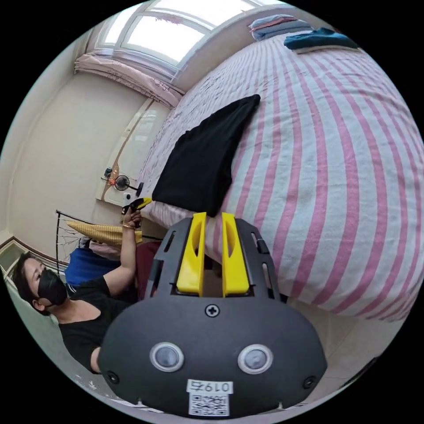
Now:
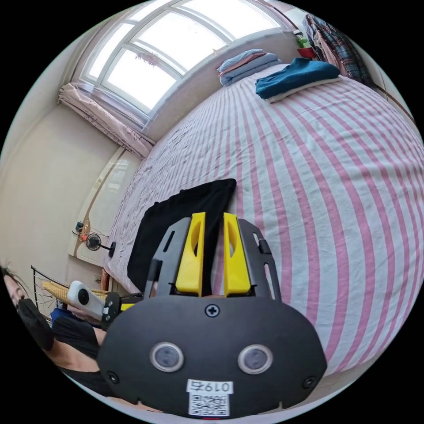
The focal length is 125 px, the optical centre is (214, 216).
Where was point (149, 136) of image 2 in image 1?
[178, 86]
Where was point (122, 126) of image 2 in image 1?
[149, 78]
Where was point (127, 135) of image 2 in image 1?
[155, 86]
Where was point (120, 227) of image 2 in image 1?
[149, 168]
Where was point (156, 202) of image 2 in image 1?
[187, 131]
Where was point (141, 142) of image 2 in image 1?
[170, 92]
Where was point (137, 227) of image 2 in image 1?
[166, 159]
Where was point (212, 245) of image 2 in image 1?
[236, 138]
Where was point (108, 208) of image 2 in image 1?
[137, 155]
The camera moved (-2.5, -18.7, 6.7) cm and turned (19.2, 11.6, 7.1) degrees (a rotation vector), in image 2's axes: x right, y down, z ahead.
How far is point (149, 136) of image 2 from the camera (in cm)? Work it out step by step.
Same point in image 1: (178, 86)
Lens distortion: too large to triangulate
Depth by eye ≈ 243.3 cm
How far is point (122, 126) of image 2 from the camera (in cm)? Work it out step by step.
Same point in image 1: (149, 78)
Lens distortion: too large to triangulate
Depth by eye ≈ 190.4 cm
